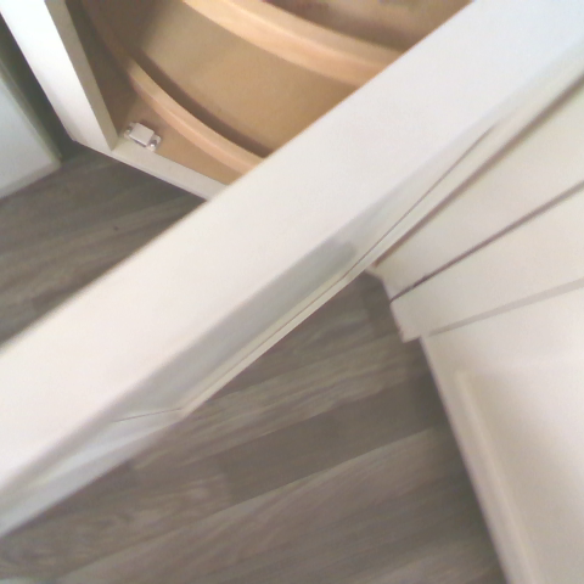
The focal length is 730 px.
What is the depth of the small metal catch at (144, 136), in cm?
79.4
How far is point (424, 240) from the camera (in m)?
0.746
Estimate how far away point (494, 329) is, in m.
0.677
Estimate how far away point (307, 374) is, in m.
0.923
